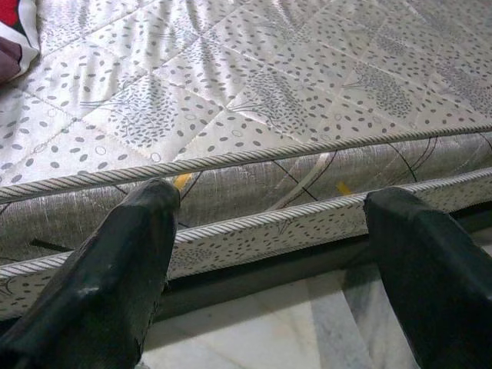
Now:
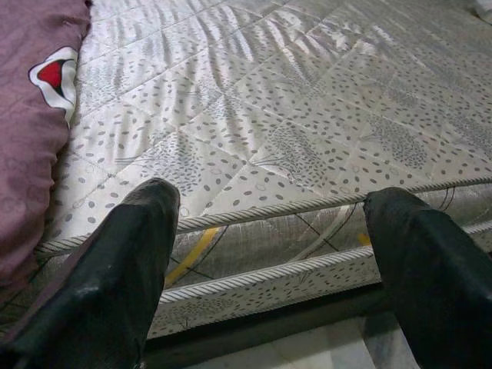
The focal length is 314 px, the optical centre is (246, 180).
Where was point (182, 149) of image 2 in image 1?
[154, 93]
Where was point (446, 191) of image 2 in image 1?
[428, 140]
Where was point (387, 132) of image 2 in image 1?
[372, 80]
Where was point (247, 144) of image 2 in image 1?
[224, 90]
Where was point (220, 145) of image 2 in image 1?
[195, 90]
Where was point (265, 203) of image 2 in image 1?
[241, 149]
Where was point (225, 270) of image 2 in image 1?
[201, 218]
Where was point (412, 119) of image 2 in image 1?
[399, 68]
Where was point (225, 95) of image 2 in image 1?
[202, 38]
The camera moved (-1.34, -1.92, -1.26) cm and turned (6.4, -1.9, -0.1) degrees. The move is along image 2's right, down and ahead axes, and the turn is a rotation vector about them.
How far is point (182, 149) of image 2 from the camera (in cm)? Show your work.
Match in image 1: (154, 93)
Lens distortion: small
Without the rotation = (154, 93) rotated by (-6.4, 1.9, 0.1) degrees = (167, 130)
Shift in y = 130 - 149 = -19 px
Pixels from centre = 130 - 180 = -50 px
Depth = (focal length * move down - pixels from centre * move ahead) / shift = (314 * (-1.92) - (-50) * (-1.26)) / (-19) = (-602.88 - 63) / (-19) = -665.88 / (-19) = 35.0 cm
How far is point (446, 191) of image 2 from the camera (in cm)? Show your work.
Match in image 1: (428, 140)
Lens distortion: small
Without the rotation = (428, 140) rotated by (-6.4, 1.9, 0.1) degrees = (441, 175)
Shift in y = 175 - 191 = -16 px
Pixels from centre = 175 - 180 = -5 px
Depth = (focal length * move down - pixels from centre * move ahead) / shift = (314 * (-1.92) - (-5) * (-1.26)) / (-16) = (-602.88 - 6.3) / (-16) = -609.18 / (-16) = 38.1 cm
